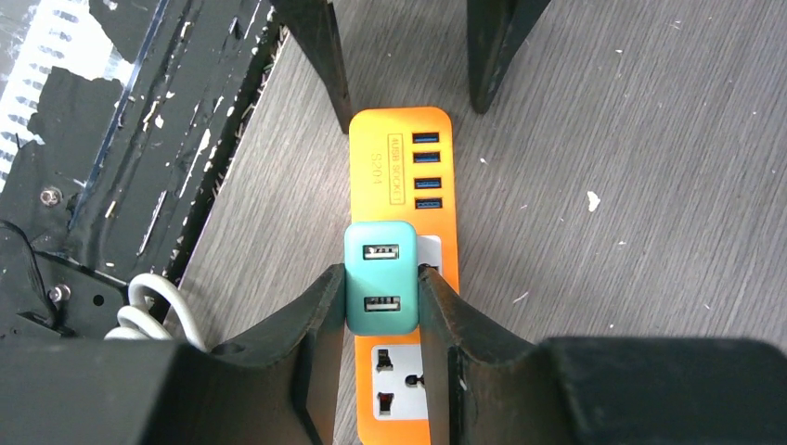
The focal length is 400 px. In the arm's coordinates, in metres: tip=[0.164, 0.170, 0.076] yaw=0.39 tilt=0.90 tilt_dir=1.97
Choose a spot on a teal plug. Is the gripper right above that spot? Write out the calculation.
Teal plug: at (379, 275)
Spot straight below the gripper: (380, 276)
Offset right in the picture ≈ -0.001 m
Offset up in the picture ≈ 0.001 m
Picture right, in the arm's axes = (cos(yaw), sin(yaw)) = (cos(0.39), sin(0.39)) = (0.925, 0.380)
Picture up, in the arm's axes = (-sin(yaw), cos(yaw)) = (-0.380, 0.925)
Move = offset right × picture right + offset up × picture up = -0.001 × (0.925, 0.380) + 0.001 × (-0.380, 0.925) = (-0.001, 0.001) m
Target = tip + move = (0.164, 0.170) + (-0.001, 0.001) = (0.163, 0.171) m
Distance to move = √((-0.001)² + 0.001²) = 0.001 m
Lined up (within 0.02 m)? 0.001 < 0.02, so yes
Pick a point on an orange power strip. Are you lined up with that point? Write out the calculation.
Orange power strip: at (407, 176)
Spot straight below the gripper: (380, 276)
Offset right in the picture ≈ 0.011 m
Offset up in the picture ≈ 0.042 m
Picture right, in the arm's axes = (cos(yaw), sin(yaw)) = (cos(0.39), sin(0.39)) = (0.925, 0.380)
Picture up, in the arm's axes = (-sin(yaw), cos(yaw)) = (-0.380, 0.925)
Move = offset right × picture right + offset up × picture up = 0.011 × (0.925, 0.380) + 0.042 × (-0.380, 0.925) = (-0.006, 0.043) m
Target = tip + move = (0.164, 0.170) + (-0.006, 0.043) = (0.158, 0.213) m
Distance to move = √((-0.006)² + 0.043²) = 0.043 m
Lined up (within 0.02 m)? 0.043 ≥ 0.02, so no
